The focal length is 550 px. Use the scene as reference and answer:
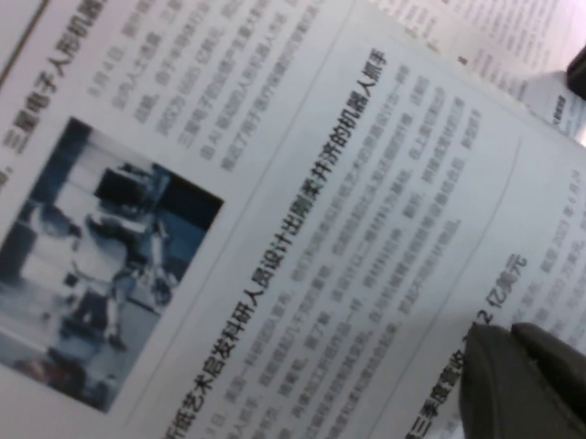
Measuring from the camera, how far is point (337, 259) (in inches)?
4.38

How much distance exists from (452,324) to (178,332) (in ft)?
0.184

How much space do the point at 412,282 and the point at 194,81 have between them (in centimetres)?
5.9

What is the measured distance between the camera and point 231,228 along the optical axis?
0.108 meters

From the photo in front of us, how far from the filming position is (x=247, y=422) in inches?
4.31

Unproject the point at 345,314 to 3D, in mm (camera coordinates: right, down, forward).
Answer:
(11, 17, 111)

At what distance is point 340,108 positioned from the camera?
11.2 cm

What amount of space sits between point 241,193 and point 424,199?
0.038m

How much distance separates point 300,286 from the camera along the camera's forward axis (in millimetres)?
110

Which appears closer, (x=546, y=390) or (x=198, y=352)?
(x=546, y=390)

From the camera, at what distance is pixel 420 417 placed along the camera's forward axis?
116 mm

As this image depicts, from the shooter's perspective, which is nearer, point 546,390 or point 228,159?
point 546,390

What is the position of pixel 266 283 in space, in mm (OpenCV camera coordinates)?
(-5, 11, 109)

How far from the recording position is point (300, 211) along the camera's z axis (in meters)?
0.110

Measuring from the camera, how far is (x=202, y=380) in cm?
10.8

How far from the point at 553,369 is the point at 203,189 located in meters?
0.069

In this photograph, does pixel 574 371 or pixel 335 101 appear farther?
pixel 335 101

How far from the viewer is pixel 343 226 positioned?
0.111 meters

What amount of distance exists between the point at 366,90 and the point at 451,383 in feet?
0.208

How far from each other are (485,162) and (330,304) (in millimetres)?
45

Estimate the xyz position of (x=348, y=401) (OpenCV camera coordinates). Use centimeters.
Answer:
(1.2, 3.5, 11.3)
